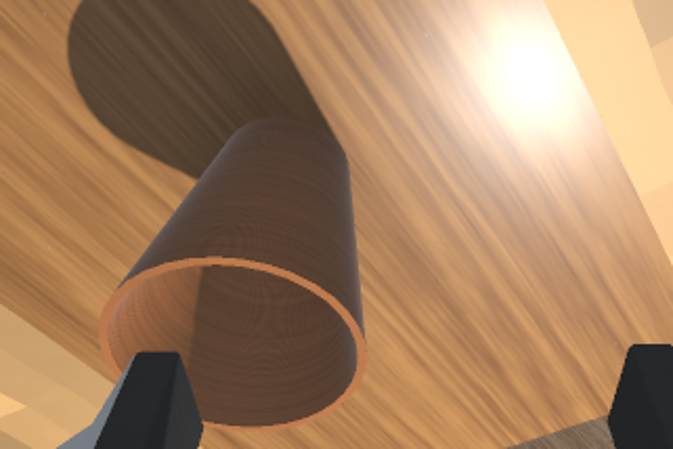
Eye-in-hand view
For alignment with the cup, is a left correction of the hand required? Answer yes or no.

yes

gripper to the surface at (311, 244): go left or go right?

left

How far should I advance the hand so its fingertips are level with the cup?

4.0 inches

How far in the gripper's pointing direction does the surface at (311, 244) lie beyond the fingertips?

2.9 inches

